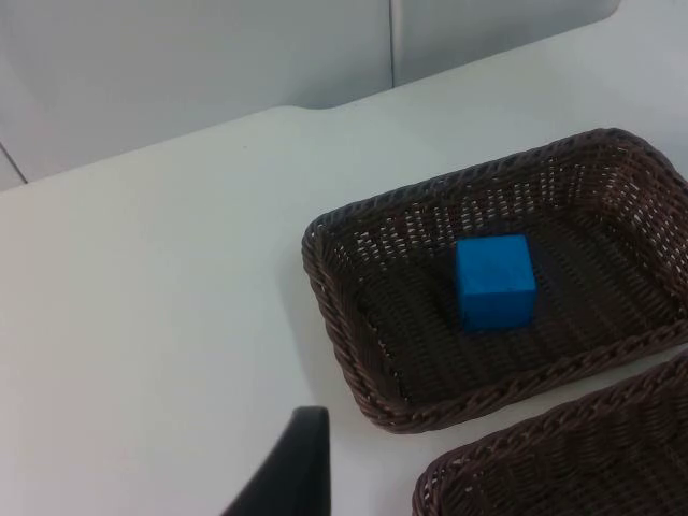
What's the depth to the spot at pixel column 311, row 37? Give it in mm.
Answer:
Its depth is about 653 mm.
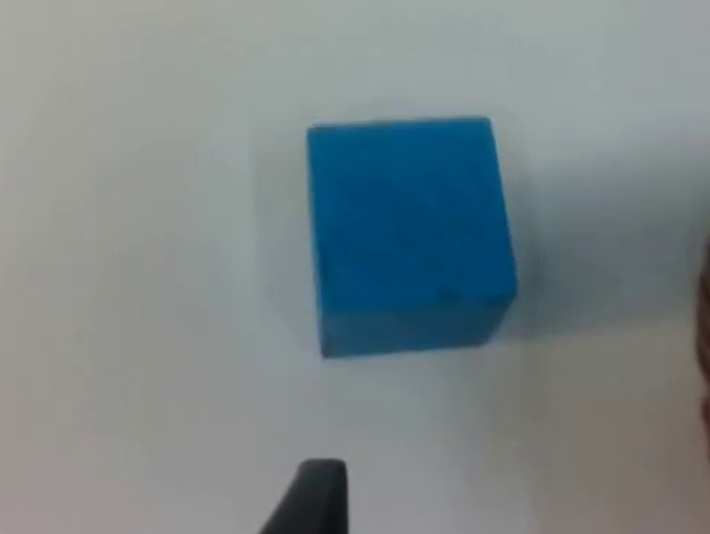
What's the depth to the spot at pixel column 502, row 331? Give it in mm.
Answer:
Its depth is about 262 mm.
